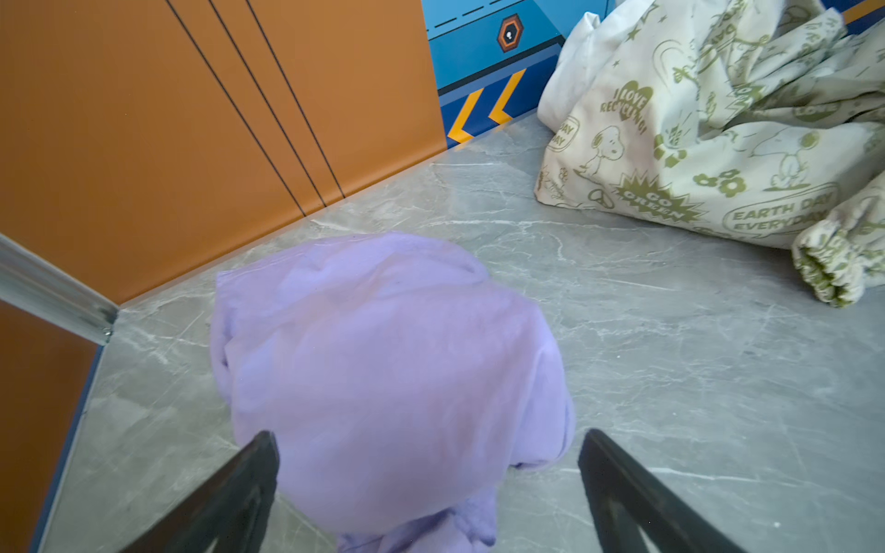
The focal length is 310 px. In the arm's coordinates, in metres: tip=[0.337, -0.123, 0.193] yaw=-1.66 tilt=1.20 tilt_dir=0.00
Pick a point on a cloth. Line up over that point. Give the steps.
Cloth: at (680, 133)
Spot straight below the gripper: (480, 515)
Error right in the picture ~ 0.210 m
Error up in the picture ~ 0.239 m
Picture right, in the arm's axes = (cos(yaw), sin(yaw)) = (cos(-1.66), sin(-1.66)) = (-0.089, -0.996)
Picture up, in the arm's axes = (-sin(yaw), cos(yaw)) = (0.996, -0.089)
Move = error right * picture right + error up * picture up = 0.210 * (-0.089, -0.996) + 0.239 * (0.996, -0.089) = (0.219, -0.230) m
Target = tip + move = (0.337, -0.123) + (0.219, -0.230) = (0.556, -0.353) m
Length of the move = sqrt(0.219**2 + (-0.230)**2) = 0.318 m
Lined up to begin with (within 0.02 m)? 0.318 >= 0.02, so no
